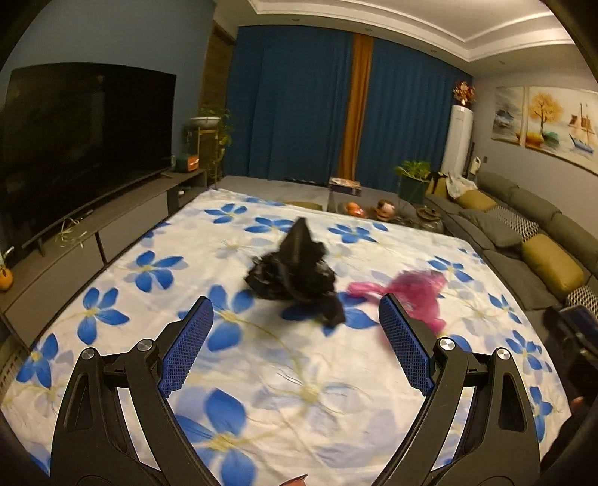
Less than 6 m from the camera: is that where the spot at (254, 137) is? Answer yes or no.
yes
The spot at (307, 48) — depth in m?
2.36 m
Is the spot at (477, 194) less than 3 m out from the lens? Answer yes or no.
yes
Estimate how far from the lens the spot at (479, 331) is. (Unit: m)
0.24 m
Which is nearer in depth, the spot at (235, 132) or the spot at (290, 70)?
the spot at (290, 70)
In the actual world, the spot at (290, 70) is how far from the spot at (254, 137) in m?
1.13 m
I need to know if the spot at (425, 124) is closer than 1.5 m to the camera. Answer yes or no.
no
